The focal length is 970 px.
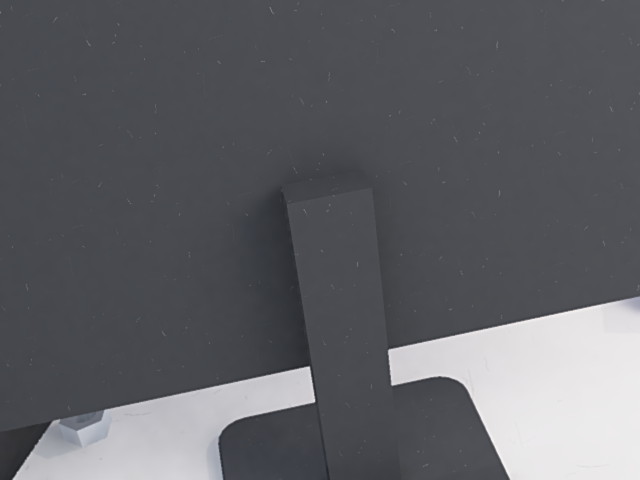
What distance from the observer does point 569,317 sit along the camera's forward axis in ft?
3.019

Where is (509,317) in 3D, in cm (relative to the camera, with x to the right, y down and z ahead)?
(14.2, 5.8, 72.4)

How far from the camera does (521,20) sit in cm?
59.9

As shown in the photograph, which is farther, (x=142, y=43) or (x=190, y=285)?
(x=190, y=285)

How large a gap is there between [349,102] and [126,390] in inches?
10.40

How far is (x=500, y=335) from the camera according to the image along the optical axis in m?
0.910

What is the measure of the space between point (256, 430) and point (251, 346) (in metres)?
0.159

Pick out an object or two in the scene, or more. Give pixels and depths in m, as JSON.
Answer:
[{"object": "nut", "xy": [86, 428], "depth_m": 0.841}]

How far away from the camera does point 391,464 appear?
744mm

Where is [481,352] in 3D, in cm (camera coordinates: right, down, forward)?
(14.9, 10.4, 89.3)

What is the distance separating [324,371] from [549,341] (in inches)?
11.70

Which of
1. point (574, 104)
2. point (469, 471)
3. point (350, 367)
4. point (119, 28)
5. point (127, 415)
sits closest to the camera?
point (119, 28)

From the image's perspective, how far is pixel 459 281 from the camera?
0.697m

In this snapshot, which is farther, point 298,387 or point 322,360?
point 298,387

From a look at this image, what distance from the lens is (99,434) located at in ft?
2.790

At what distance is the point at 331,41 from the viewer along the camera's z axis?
0.584m

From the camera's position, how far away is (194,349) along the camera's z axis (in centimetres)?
68.6

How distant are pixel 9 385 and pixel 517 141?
0.386 metres
